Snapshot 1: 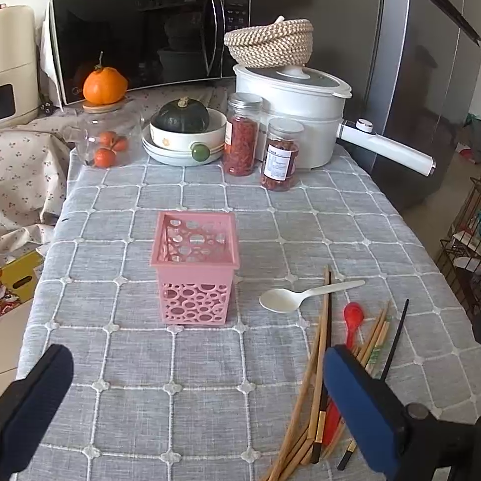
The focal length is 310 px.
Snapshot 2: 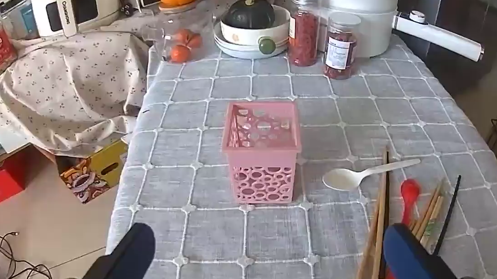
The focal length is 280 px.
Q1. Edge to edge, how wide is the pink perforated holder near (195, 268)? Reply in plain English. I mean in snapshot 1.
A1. I'd put it at 7.1 cm.

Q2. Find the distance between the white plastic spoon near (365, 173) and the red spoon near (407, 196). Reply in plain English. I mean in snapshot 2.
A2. Somewhere around 6.3 cm.

